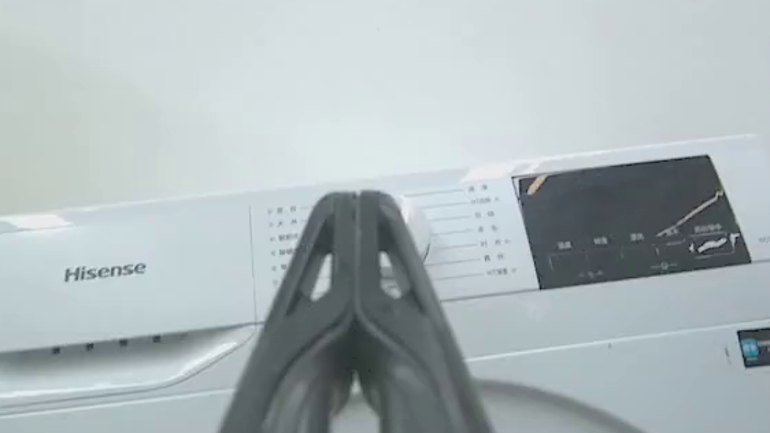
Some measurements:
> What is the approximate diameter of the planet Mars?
The diameter of Mars is approximately 6,780 kilometres.
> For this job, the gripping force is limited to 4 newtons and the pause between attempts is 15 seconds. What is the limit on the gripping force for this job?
The gripping force is limited to 4 newtons.
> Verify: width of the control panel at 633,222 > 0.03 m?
yes
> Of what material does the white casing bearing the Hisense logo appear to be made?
The white casing appears to be made of smooth plastic.
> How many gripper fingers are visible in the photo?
Two
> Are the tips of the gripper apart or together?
Together
